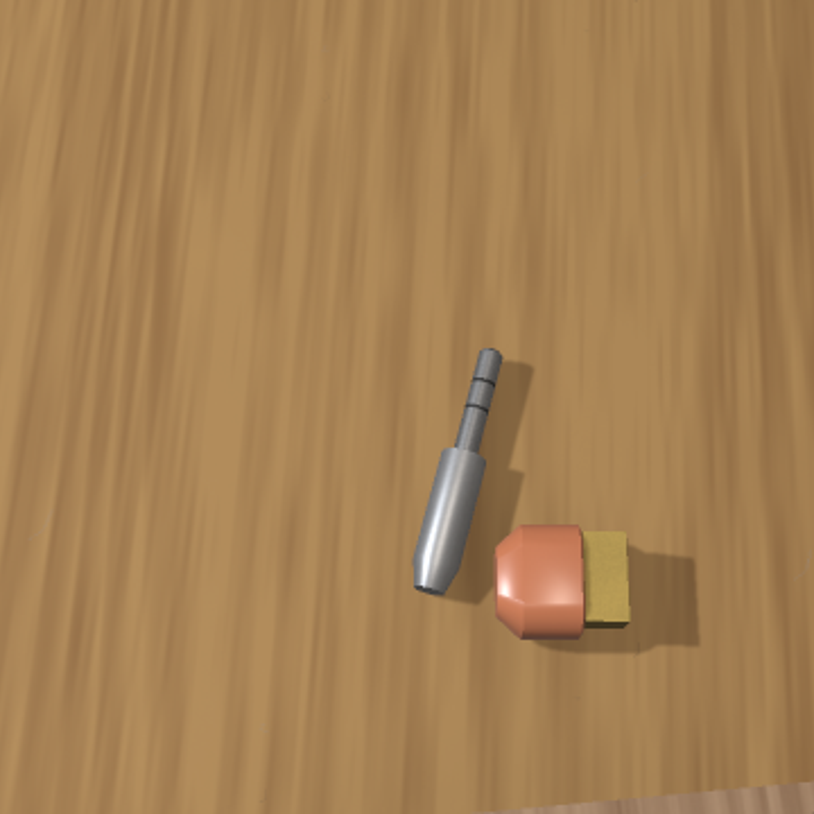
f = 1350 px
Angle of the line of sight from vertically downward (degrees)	20
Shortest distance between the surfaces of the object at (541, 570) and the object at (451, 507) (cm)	0.7
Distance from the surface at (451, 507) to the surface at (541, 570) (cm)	2.8
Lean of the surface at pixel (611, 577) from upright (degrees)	90
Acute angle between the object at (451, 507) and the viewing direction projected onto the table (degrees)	15
